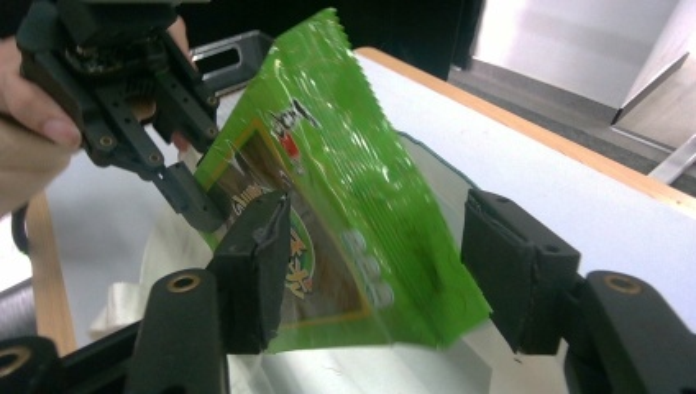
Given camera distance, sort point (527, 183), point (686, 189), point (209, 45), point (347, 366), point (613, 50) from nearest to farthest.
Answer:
point (347, 366) → point (527, 183) → point (209, 45) → point (686, 189) → point (613, 50)

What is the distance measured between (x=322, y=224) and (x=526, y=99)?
182.1 cm

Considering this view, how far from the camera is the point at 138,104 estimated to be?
21.0 centimetres

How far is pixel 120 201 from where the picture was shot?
40.5 centimetres

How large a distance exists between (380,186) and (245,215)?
59mm

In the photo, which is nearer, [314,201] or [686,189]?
[314,201]

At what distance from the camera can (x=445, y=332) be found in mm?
122

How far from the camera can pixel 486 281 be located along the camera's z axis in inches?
3.51

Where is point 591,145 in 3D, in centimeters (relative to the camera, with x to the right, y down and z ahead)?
(97.9, -20.6, 141.9)

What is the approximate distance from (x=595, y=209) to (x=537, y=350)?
345mm

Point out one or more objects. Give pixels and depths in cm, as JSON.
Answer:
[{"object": "packet", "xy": [345, 189], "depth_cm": 13.0}]

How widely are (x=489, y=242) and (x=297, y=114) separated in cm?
8.3

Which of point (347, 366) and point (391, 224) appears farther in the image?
point (347, 366)

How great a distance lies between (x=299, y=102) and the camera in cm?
13.5

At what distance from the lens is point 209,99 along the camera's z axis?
0.725ft

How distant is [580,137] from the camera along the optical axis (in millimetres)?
1461

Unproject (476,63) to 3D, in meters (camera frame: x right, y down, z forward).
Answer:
(0.669, -0.689, 1.836)

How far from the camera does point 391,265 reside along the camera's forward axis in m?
0.128
